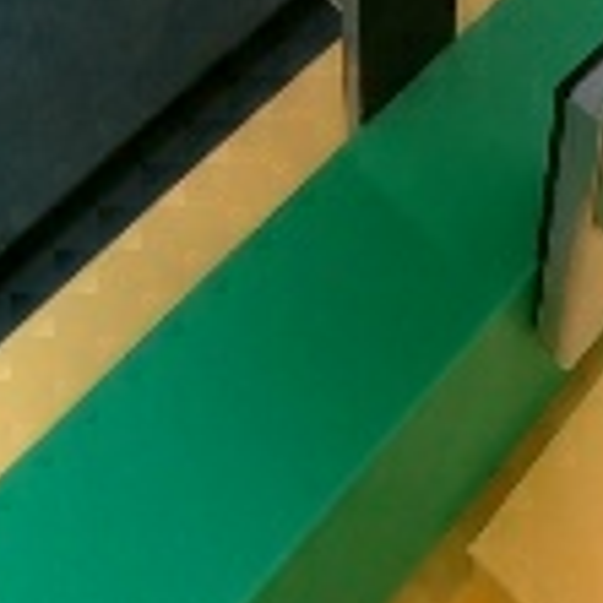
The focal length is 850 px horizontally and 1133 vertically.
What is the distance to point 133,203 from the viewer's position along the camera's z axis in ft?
0.93

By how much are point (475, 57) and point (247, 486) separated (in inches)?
2.82

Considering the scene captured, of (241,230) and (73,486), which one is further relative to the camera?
(241,230)

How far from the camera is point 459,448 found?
0.14 metres

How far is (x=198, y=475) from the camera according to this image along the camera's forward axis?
0.12 metres

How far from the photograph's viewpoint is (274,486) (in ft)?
0.38

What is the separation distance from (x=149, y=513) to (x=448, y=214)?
0.184 feet

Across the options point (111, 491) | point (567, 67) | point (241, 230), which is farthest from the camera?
point (241, 230)

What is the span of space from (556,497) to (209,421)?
0.06 metres

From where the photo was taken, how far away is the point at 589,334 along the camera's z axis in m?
0.13

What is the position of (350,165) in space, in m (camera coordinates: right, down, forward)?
(0.008, -0.016, 0.140)

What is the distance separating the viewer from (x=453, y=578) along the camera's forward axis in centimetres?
15.4

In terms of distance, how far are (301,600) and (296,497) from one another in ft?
0.04

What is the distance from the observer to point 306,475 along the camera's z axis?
114 millimetres

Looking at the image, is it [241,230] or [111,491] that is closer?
[111,491]

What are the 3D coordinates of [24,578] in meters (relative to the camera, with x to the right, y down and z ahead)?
(-0.035, 0.027, 0.113)

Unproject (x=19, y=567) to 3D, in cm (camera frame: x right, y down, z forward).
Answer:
(-3.6, 2.6, 11.4)

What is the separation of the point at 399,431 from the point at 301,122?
101 mm

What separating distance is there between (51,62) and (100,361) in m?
0.12

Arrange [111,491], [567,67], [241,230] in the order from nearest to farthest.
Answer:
[111,491] → [567,67] → [241,230]

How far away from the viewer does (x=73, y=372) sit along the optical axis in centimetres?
18.2

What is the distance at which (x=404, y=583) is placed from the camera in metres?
0.14
